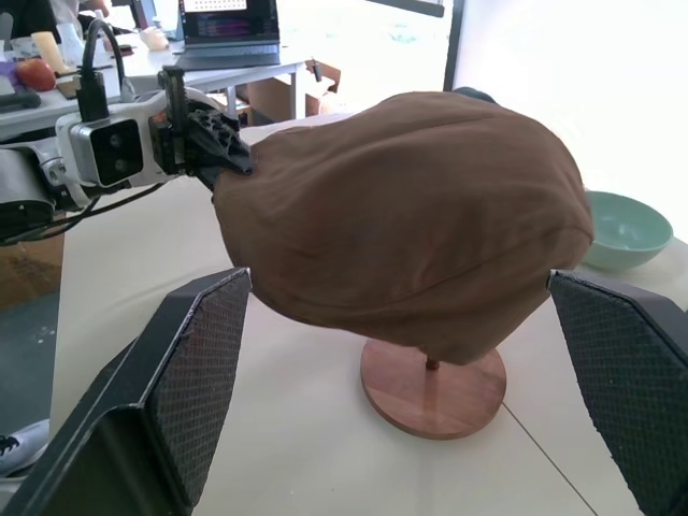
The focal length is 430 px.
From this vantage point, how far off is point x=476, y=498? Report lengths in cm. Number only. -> 31.6
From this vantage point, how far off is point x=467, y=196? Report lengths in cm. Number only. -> 20.3
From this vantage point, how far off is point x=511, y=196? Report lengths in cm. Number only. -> 20.2
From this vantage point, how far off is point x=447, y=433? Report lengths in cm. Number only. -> 34.9
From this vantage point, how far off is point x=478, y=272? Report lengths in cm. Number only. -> 20.8
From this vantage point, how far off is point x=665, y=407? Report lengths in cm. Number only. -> 6.7
